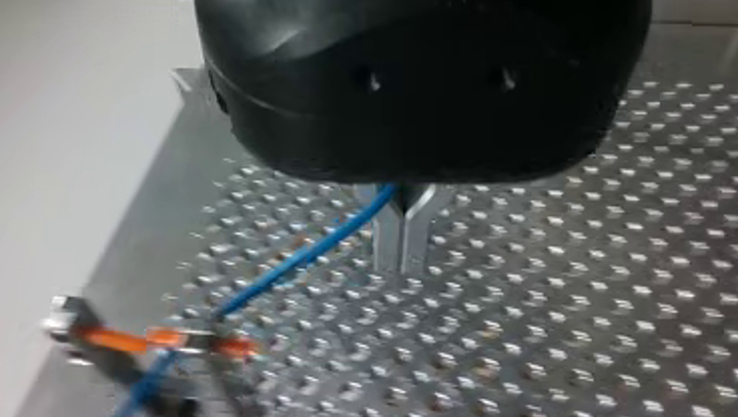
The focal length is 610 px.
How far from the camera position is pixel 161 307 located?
313 mm

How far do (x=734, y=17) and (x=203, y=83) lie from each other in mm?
377

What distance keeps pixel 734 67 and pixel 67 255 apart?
17.09 inches

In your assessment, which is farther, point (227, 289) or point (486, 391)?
point (227, 289)

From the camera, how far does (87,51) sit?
507 millimetres

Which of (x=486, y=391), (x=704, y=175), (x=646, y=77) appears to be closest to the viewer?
(x=486, y=391)

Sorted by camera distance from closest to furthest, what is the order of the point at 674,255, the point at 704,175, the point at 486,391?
the point at 486,391, the point at 674,255, the point at 704,175

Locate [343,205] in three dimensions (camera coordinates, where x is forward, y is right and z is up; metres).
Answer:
(0.351, -0.014, 0.002)

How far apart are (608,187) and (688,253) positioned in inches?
2.20

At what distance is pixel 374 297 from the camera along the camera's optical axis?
1.015 ft

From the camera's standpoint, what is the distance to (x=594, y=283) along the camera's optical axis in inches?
12.14

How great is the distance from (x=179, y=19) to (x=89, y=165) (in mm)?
185

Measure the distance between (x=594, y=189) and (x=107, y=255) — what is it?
0.274 meters

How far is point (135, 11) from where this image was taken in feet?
1.800

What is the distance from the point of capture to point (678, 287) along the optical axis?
30.3cm

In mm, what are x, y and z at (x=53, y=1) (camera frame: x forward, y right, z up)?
(571, -297, 195)

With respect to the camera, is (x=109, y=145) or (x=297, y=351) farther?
(x=109, y=145)

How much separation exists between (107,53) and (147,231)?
0.229 meters

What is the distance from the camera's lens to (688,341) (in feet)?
0.933

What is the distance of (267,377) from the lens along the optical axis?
11.22 inches

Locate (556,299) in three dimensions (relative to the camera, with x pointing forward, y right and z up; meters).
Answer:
(0.302, 0.092, -0.045)

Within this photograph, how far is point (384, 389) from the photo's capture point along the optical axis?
277mm
